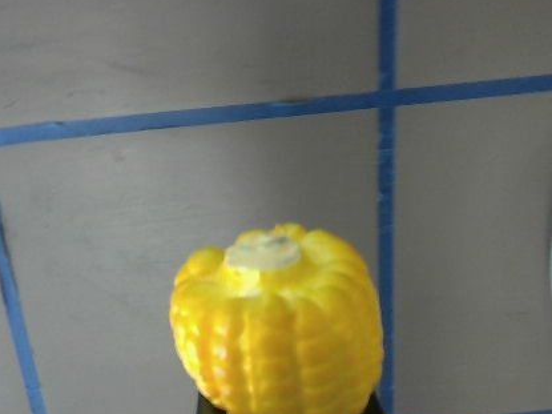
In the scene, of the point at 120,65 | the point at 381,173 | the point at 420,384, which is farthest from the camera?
the point at 420,384

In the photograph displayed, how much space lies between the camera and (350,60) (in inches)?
14.34

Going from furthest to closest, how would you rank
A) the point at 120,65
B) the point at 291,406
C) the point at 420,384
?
the point at 420,384
the point at 120,65
the point at 291,406

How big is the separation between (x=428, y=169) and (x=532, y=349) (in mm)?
155

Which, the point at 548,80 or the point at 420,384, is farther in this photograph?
the point at 420,384

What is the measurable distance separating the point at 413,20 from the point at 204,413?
284mm

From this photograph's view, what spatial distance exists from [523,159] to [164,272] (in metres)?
0.236

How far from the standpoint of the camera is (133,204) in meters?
0.383

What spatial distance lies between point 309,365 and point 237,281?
0.022 meters

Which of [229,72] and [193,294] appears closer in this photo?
[193,294]

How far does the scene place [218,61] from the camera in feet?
1.179

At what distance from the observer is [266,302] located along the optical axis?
12.4 cm

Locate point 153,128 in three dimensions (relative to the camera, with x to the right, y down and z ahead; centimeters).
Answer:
(-7.4, -4.8, 36.8)

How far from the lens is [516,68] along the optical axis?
1.214 ft

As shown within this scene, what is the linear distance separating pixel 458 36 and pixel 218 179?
0.540 ft

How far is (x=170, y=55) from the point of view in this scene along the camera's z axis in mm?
356

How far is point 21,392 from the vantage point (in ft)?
1.381

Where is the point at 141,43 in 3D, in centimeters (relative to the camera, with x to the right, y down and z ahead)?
(-7.8, -9.5, 35.2)

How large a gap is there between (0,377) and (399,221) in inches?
11.42

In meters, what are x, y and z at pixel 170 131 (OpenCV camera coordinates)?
(-0.064, -0.046, 0.369)

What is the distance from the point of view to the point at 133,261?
396mm

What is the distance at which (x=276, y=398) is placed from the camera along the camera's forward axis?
12.3 cm

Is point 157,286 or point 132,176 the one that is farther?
point 157,286
